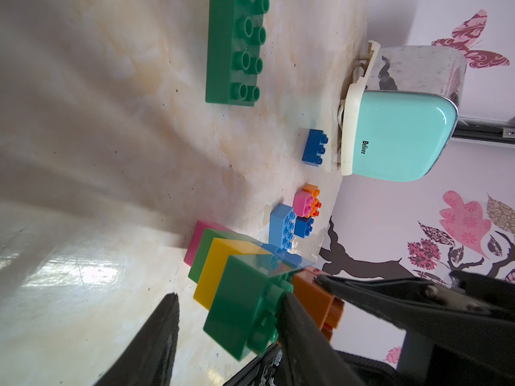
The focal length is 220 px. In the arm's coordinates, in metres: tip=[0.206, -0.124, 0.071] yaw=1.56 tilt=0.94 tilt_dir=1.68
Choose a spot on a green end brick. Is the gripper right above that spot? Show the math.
Green end brick: pixel (238, 34)
Spot straight below the gripper: (226, 306)
Gap right in the image ≈ 0.062 m
Gap up in the image ≈ 0.111 m
Image right, in the arm's axes = (cos(yaw), sin(yaw)) = (cos(1.56), sin(1.56)) = (0.011, 1.000)
Image up, in the arm's axes = (-sin(yaw), cos(yaw)) = (-1.000, 0.011)
Move = gap right × image right + gap up × image up = 0.062 × (0.011, 1.000) + 0.111 × (-1.000, 0.011) = (-0.110, 0.063) m
Target = tip + move = (0.206, -0.124) + (-0.110, 0.063) = (0.096, -0.061) m
Distance to move = √((-0.110)² + 0.063²) = 0.127 m
Lined up (within 0.02 m)? 0.127 ≥ 0.02, so no
